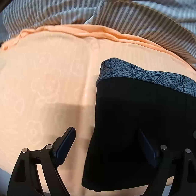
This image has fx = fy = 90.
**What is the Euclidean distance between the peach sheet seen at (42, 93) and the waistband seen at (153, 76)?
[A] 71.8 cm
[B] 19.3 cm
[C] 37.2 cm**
[B]

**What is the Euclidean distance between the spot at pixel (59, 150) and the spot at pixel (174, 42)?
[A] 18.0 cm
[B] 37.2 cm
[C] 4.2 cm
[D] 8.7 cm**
[B]

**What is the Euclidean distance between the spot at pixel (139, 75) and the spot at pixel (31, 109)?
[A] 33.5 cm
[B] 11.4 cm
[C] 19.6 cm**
[C]

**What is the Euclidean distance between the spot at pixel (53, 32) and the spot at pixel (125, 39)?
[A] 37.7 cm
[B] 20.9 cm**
[B]

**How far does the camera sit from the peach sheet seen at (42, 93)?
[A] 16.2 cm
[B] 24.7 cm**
[A]

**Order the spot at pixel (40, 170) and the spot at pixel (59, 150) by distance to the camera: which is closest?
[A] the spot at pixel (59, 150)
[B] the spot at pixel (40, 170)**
[A]

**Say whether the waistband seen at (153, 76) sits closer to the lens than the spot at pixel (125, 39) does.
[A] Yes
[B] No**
[A]

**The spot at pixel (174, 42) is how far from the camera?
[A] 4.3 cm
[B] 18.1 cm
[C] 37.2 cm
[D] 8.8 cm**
[B]

